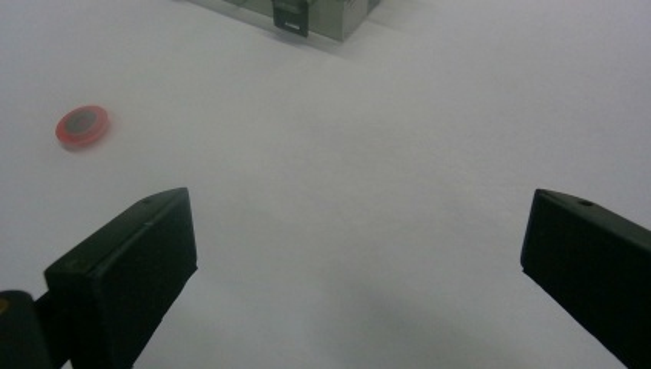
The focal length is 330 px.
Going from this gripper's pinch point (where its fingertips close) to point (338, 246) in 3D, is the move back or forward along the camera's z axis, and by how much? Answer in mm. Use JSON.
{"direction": "forward", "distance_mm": 48}

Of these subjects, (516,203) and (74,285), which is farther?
(516,203)

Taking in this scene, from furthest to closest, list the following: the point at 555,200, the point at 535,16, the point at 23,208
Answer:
the point at 535,16 > the point at 23,208 > the point at 555,200

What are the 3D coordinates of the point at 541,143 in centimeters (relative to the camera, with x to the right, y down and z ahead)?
(12.3, -2.3, 18.9)

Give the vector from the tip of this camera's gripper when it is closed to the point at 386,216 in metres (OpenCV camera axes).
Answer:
(0.022, 0.009, 0.055)

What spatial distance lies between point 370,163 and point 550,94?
0.417 ft

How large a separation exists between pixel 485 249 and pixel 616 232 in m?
0.095

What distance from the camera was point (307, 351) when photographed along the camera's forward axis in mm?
137

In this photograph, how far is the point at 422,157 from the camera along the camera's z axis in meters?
0.186

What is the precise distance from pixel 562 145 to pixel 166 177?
0.730 ft

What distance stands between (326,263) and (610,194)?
0.496 ft

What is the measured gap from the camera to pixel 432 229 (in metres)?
0.163

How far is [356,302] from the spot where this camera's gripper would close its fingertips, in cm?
5.7

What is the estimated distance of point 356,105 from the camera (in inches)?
8.15

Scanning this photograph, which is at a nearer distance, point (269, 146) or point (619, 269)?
point (619, 269)

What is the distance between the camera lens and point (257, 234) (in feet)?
0.538

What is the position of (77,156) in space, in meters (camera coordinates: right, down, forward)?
(-0.143, -0.016, 0.192)

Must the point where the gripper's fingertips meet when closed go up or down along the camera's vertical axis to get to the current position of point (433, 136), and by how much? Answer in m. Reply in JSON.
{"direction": "up", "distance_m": 0.034}

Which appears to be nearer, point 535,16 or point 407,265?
point 407,265

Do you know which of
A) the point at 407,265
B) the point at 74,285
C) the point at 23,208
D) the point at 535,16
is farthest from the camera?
the point at 535,16

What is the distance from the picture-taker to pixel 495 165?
0.182 metres

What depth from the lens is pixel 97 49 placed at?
24.1 cm

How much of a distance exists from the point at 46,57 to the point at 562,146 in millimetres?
345

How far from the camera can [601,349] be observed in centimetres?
13.6

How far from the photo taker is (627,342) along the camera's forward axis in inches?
2.63

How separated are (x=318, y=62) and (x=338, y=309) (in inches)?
6.35

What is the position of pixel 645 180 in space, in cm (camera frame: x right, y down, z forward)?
(16.9, -0.2, 17.5)
